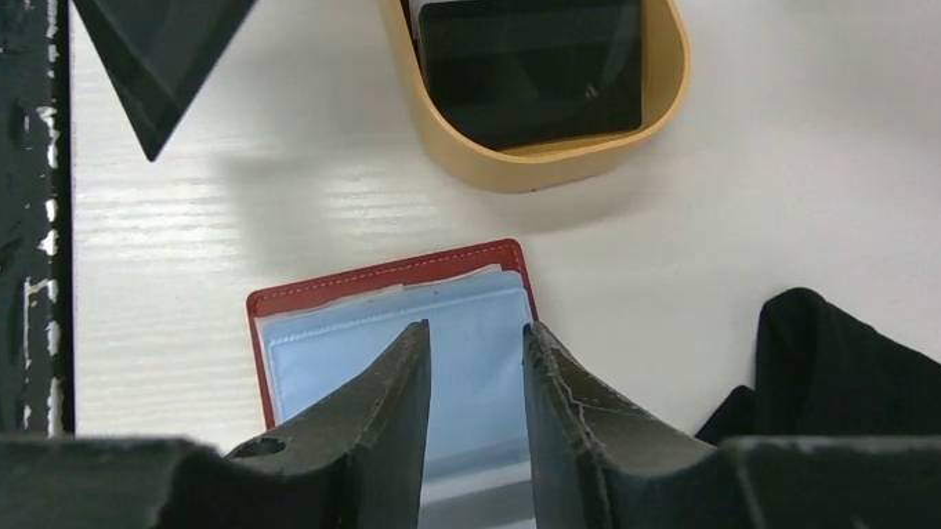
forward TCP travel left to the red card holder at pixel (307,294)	5 cm.
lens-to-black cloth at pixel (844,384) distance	22 cm.
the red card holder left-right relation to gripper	Left.
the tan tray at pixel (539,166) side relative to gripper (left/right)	Right.
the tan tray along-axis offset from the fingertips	7 cm.
